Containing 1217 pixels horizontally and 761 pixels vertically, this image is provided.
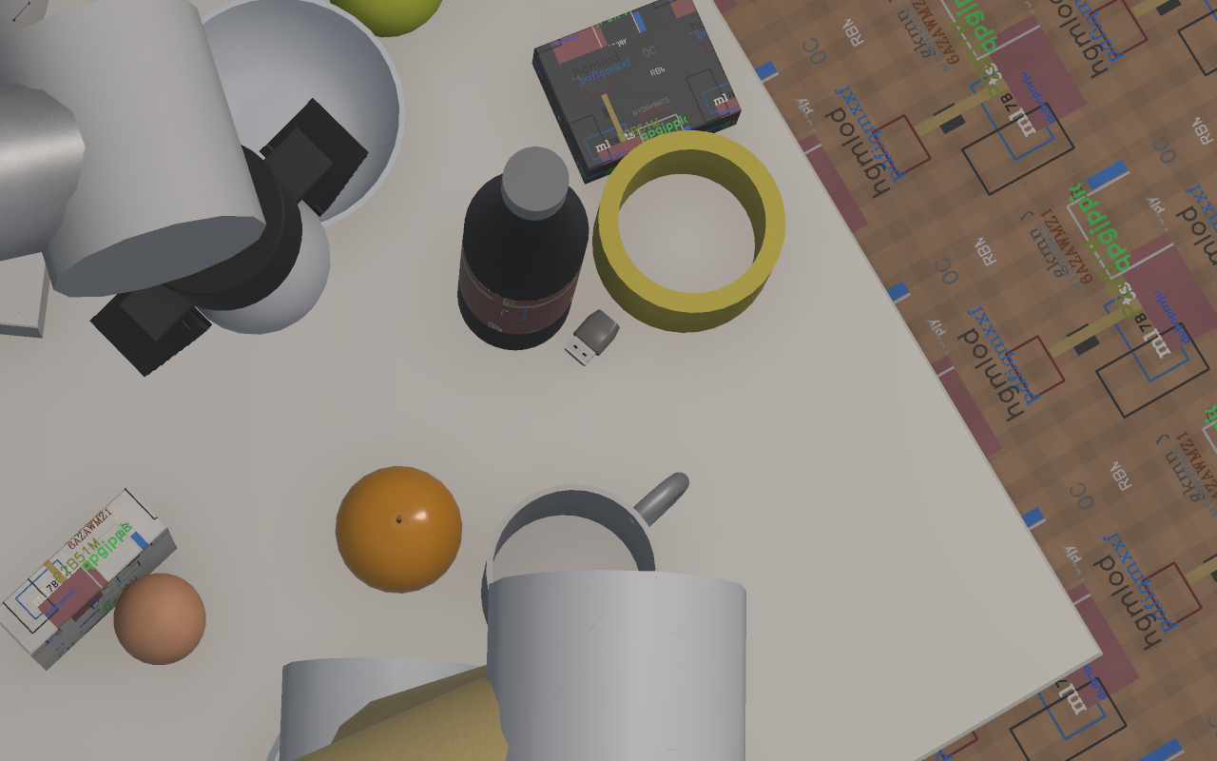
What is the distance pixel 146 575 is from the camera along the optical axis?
1543mm

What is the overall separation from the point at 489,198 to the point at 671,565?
244mm

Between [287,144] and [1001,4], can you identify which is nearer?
[287,144]

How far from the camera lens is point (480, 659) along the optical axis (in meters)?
1.552

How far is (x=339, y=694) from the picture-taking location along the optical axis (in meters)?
1.333

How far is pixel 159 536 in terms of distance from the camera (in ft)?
4.870

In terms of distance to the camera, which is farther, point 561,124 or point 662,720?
point 561,124

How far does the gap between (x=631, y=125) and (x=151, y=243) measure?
52.0 centimetres

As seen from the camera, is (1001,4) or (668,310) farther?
(1001,4)

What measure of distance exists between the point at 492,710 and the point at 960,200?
59.67 inches

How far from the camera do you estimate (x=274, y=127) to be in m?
1.595

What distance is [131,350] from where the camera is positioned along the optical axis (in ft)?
4.225

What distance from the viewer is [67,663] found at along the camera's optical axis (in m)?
1.536

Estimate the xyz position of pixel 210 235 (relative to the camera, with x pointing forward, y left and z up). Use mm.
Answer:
(1119, 146, 53)

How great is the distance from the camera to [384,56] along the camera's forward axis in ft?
5.125

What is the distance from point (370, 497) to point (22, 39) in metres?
0.454

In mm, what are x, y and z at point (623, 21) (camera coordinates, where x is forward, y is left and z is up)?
(1595, -8, 188)
